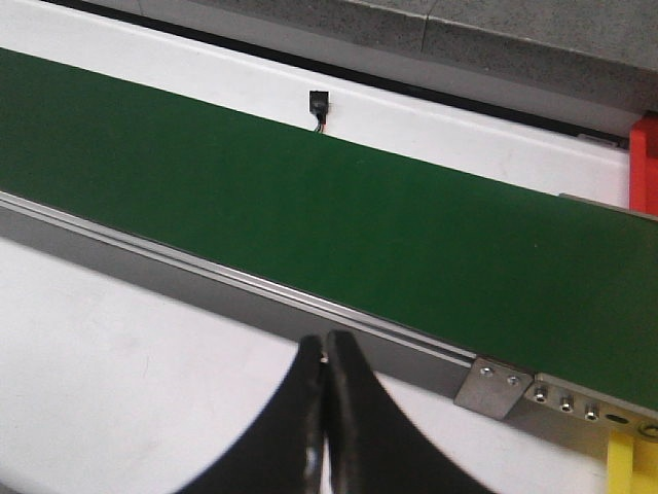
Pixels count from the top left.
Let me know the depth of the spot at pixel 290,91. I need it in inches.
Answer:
22.3in
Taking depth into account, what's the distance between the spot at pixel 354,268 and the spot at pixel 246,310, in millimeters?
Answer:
89mm
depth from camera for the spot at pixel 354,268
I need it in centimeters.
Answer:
33.2cm
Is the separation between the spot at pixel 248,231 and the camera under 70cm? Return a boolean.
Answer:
True
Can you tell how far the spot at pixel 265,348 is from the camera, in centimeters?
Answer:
37.0cm
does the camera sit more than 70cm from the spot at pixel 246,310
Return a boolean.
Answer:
False
